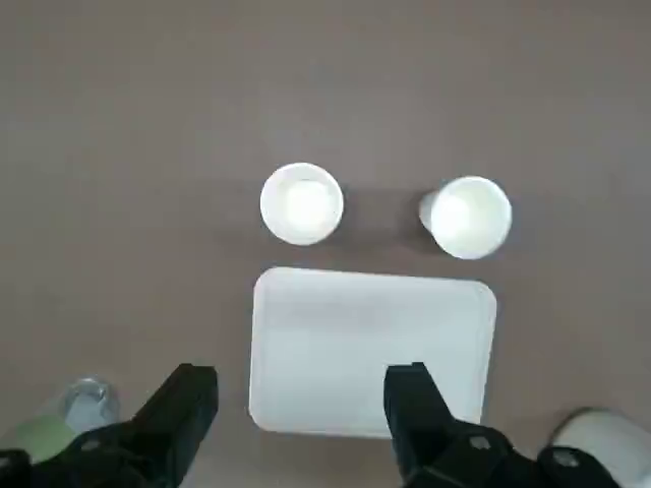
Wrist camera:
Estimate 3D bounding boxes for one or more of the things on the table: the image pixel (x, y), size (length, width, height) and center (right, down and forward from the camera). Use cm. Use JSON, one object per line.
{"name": "white cup", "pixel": [470, 217], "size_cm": [8.0, 7.9, 10.4], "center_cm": [14.2, -3.1, 43.6]}

